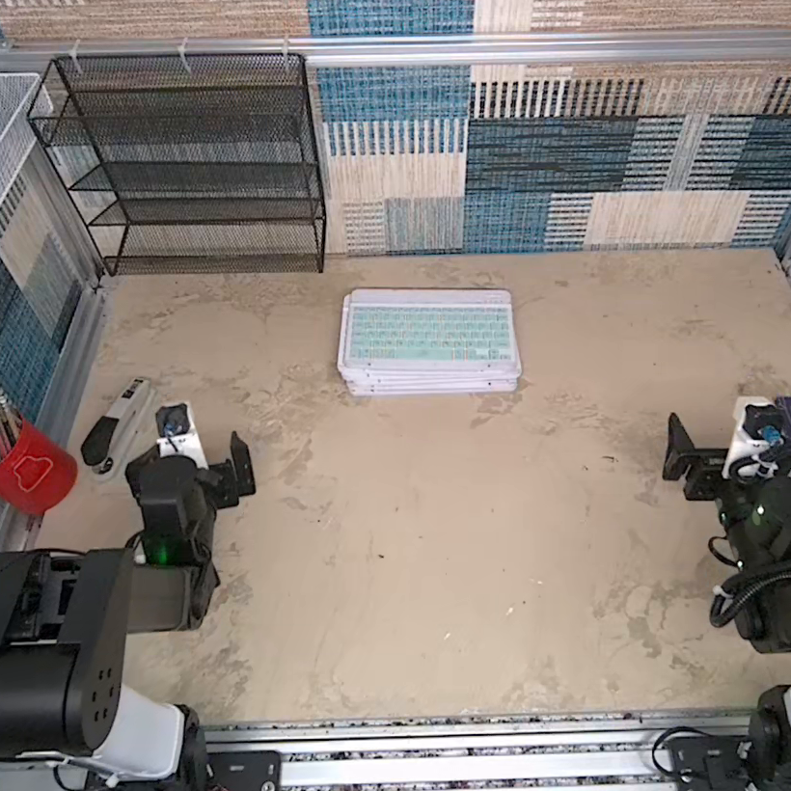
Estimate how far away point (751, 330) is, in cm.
115.7
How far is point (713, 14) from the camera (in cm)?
94.8
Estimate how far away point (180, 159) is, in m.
1.115
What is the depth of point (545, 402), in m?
1.053
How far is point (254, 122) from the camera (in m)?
1.072
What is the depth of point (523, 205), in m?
1.201
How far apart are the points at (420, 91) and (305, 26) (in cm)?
18.1
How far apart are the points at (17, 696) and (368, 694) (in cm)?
45.8
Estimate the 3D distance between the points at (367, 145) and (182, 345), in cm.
42.1
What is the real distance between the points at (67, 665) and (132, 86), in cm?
80.0
